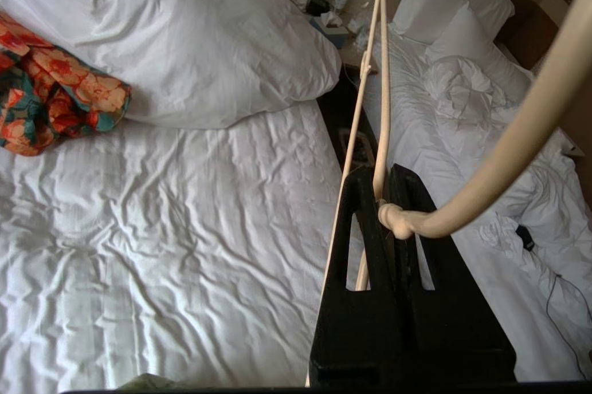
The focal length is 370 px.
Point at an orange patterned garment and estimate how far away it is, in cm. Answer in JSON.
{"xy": [51, 99], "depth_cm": 73.0}
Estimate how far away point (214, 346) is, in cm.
71.3
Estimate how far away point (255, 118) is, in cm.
109.9
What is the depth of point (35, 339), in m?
0.593
